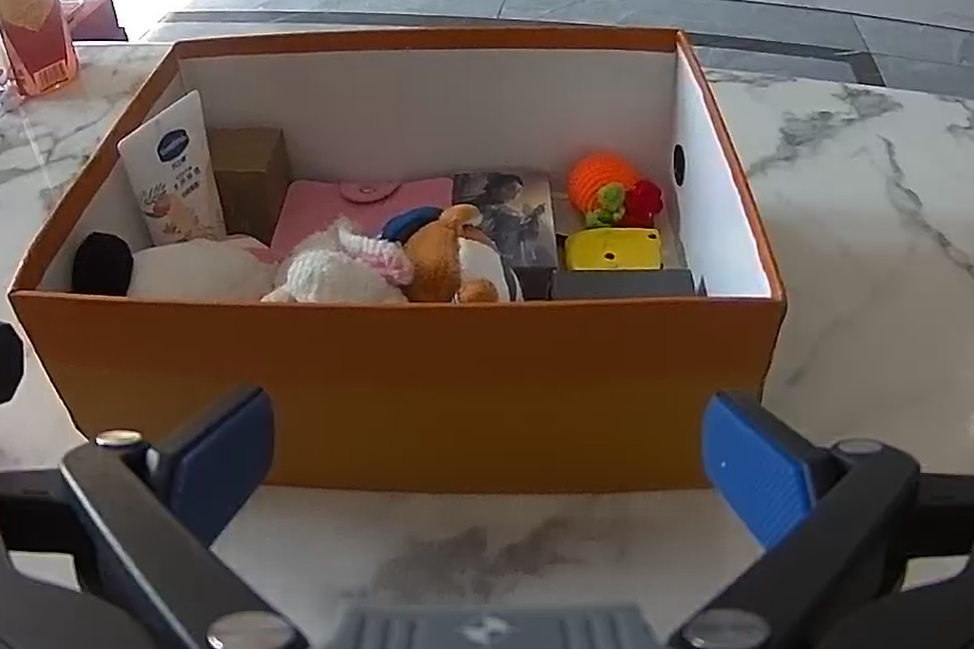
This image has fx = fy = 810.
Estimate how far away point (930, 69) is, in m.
1.492
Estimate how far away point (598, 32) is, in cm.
43.2
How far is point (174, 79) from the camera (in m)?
0.441
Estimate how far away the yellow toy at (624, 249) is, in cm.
43.5
